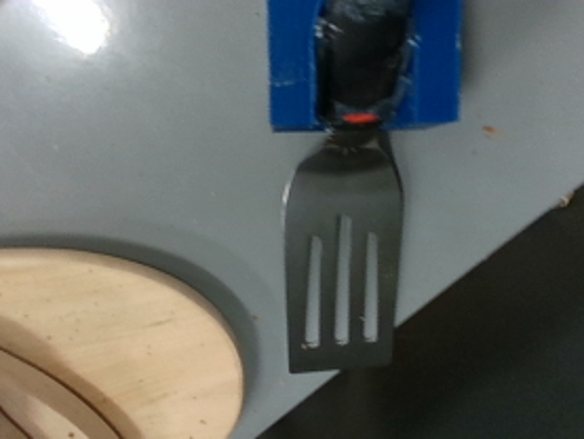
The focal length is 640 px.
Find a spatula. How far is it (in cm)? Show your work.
Position in the image: (342, 212)
Opposite edges: (290, 184), (401, 188)
Span in the image = √((401 - 290)² + (188 - 184)²) = 111 px
Real span ≈ 3.9 cm
Distance = focal length × real span / span in the image = 640 × 3.9 / 111 = 22.5 cm
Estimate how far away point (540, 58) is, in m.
0.214
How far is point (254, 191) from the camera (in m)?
0.221
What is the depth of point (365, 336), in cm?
25.4
